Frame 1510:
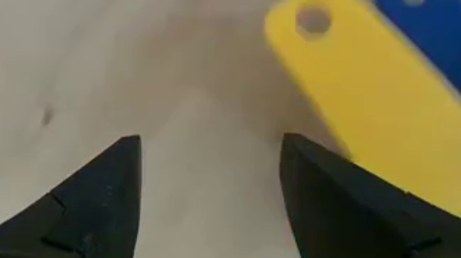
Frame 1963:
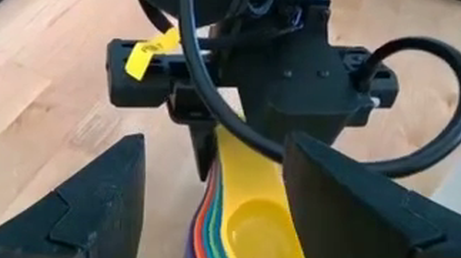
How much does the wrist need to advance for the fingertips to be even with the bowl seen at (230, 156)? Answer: approx. 13.8 cm
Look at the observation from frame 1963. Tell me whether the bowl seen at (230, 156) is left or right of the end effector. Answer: right
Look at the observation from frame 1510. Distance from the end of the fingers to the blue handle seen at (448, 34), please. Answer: approx. 9.3 cm
